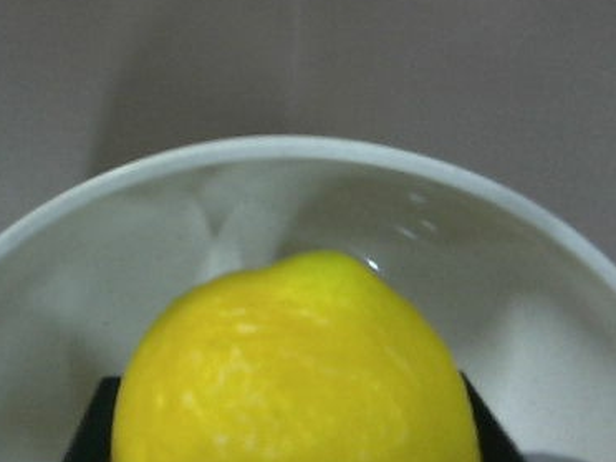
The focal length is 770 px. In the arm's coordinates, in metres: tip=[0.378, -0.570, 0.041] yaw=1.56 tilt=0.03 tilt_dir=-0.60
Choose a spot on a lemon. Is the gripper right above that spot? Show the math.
Lemon: pixel (290, 399)
Spot straight below the gripper: (278, 411)
Gap right in the image ~ 0.002 m
Gap up in the image ~ 0.012 m
Image right, in the arm's axes = (cos(yaw), sin(yaw)) = (cos(1.56), sin(1.56)) = (0.011, 1.000)
Image up, in the arm's axes = (-sin(yaw), cos(yaw)) = (-1.000, 0.011)
Move = gap right * image right + gap up * image up = 0.002 * (0.011, 1.000) + 0.012 * (-1.000, 0.011) = (-0.012, 0.002) m
New position = tip + move = (0.378, -0.570) + (-0.012, 0.002) = (0.366, -0.568) m
Length of the move = sqrt((-0.012)**2 + 0.002**2) = 0.012 m
Lined up (within 0.02 m)? 0.012 < 0.02, so yes
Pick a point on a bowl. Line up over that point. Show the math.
Bowl: pixel (197, 209)
Spot straight below the gripper: (278, 411)
Gap right in the image ~ -0.018 m
Gap up in the image ~ 0.029 m
Image right, in the arm's axes = (cos(yaw), sin(yaw)) = (cos(1.56), sin(1.56)) = (0.011, 1.000)
Image up, in the arm's axes = (-sin(yaw), cos(yaw)) = (-1.000, 0.011)
Move = gap right * image right + gap up * image up = -0.018 * (0.011, 1.000) + 0.029 * (-1.000, 0.011) = (-0.029, -0.018) m
New position = tip + move = (0.378, -0.570) + (-0.029, -0.018) = (0.349, -0.588) m
Length of the move = sqrt((-0.029)**2 + (-0.018)**2) = 0.034 m
Lined up before the move (within 0.02 m)? 0.034 >= 0.02, so no
